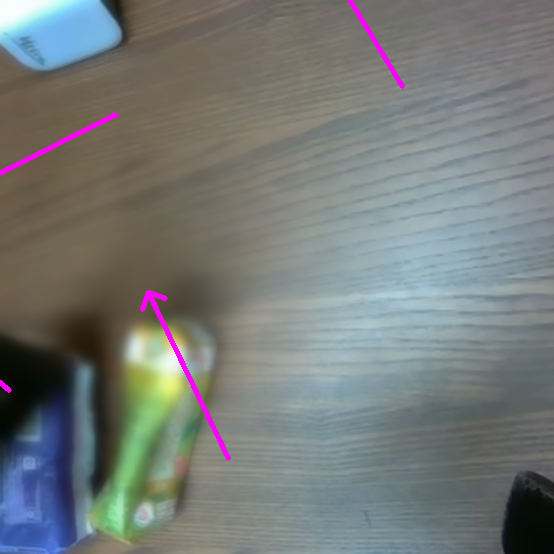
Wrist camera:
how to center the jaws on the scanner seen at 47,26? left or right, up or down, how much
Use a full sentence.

You point straight at the scanner seen at 47,26 after moving 141 mm to the left and 90 mm up.

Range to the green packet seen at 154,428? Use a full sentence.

The green packet seen at 154,428 appears at a camera distance of 338 mm.

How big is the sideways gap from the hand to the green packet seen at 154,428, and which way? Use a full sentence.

For the fingers to line up with the green packet seen at 154,428, the hand should shift 53 mm to the left.

